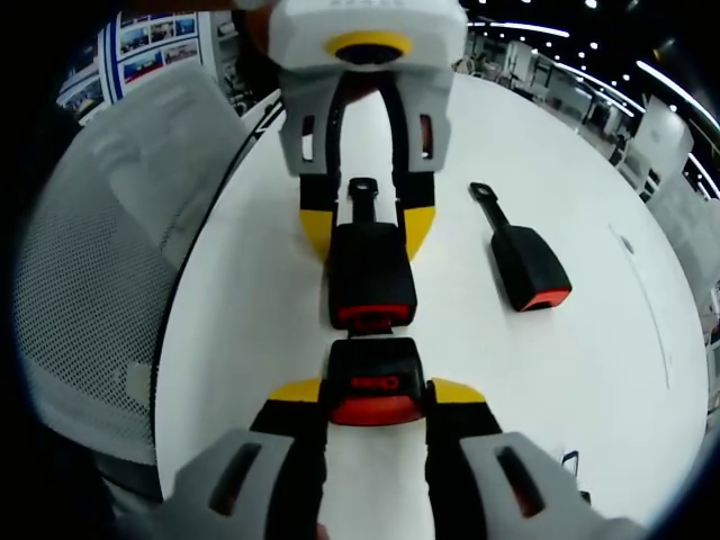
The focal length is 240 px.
how far away is the spot at pixel <558, 317> from the camera in this shot
In inches, please. Answer in JSON. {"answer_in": 5.9}
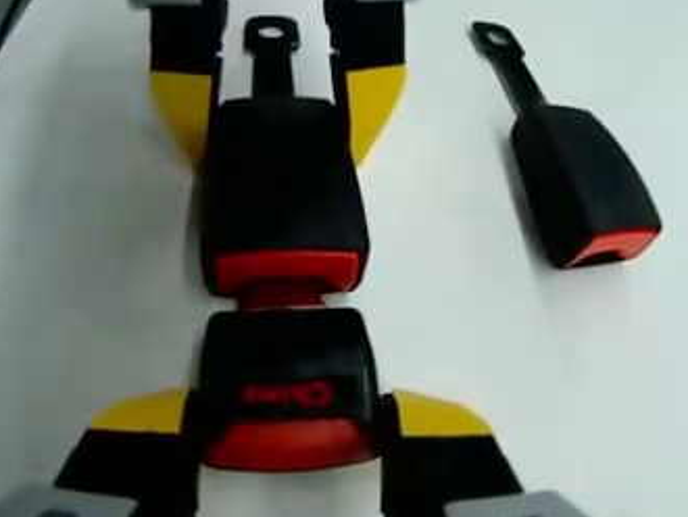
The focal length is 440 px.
how far away is the spot at pixel <618, 219> from the camera in this shot
In inches, please. Answer in JSON. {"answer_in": 5.7}
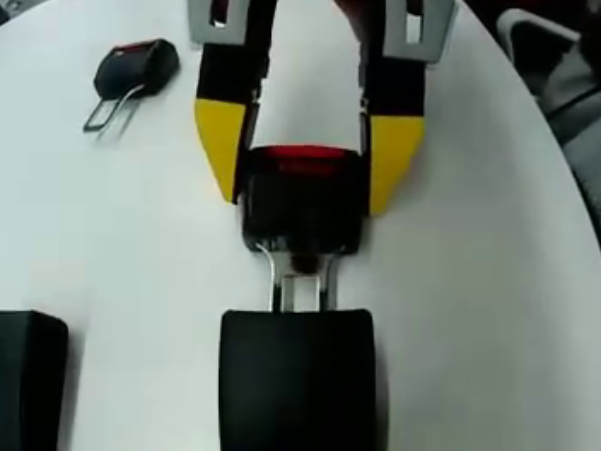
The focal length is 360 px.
how far away is the spot at pixel <197, 407> from the camera in this shot
In inches, please. Answer in JSON. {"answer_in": 4.8}
